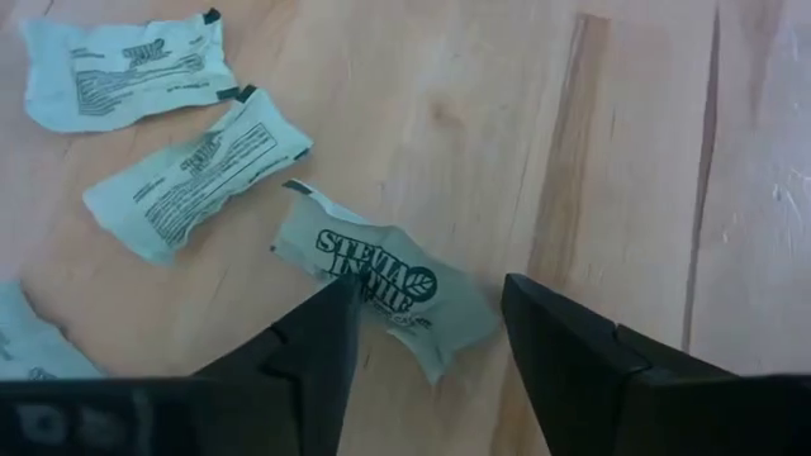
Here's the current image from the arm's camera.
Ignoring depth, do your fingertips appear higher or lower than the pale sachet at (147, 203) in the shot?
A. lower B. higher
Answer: A
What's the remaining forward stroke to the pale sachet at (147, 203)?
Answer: 1.0 centimeters.
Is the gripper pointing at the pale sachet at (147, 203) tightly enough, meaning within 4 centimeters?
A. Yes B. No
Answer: B
